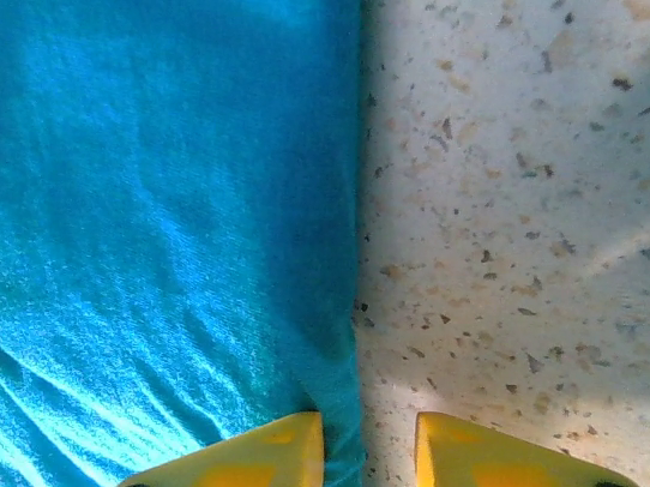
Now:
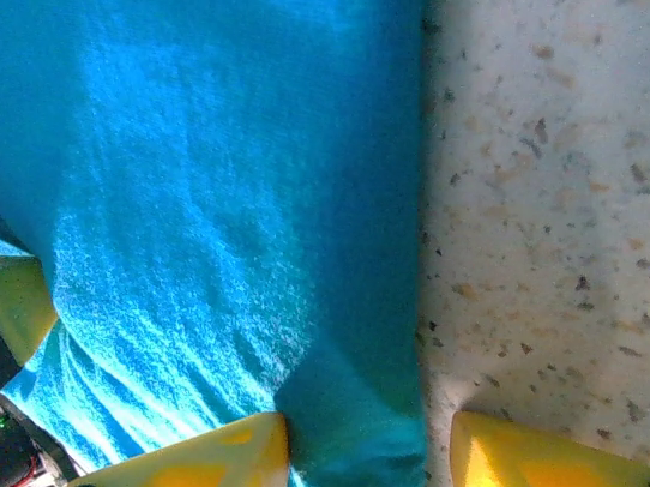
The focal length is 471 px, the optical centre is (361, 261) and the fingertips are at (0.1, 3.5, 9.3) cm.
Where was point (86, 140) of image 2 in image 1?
[24, 133]
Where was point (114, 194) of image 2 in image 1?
[54, 186]
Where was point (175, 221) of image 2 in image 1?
[123, 207]
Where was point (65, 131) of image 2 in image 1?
out of view
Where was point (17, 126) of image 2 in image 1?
out of view
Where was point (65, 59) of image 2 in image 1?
[3, 50]
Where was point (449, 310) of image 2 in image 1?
[378, 290]
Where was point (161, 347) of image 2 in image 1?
[104, 339]
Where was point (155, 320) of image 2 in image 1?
[99, 311]
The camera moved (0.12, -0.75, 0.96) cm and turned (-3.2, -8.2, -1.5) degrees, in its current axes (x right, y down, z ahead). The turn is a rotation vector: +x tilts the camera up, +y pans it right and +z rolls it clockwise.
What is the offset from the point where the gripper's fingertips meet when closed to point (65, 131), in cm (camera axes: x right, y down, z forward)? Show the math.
Same point in image 1: out of view, so can't triangulate
Depth by eye ≈ 10.6 cm
Right of the camera ≈ -6.8 cm
Down from the camera ≈ -3.0 cm
From the fingertips = (right, down, depth) − fingertips = (-6.8, -3.0, 10.6) − (0.1, 3.5, 9.3) = (-6.9, -6.5, 1.3) cm
Between the fingers? no
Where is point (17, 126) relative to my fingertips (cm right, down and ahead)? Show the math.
Same point in image 1: out of view, so can't triangulate
Depth by eye ≈ 11.6 cm
Right of the camera = (x − centre x) × depth / focal length = (17 − 361) × 11.6 / 471 = -8.5 cm
Down from the camera = (y − centre y) × depth / focal length = (126 − 261) × 11.6 / 471 = -3.3 cm
From the fingertips = (right, down, depth) − fingertips = (-8.5, -3.3, 11.6) − (0.1, 3.5, 9.3) = (-8.6, -6.8, 2.3) cm
Between the fingers? no
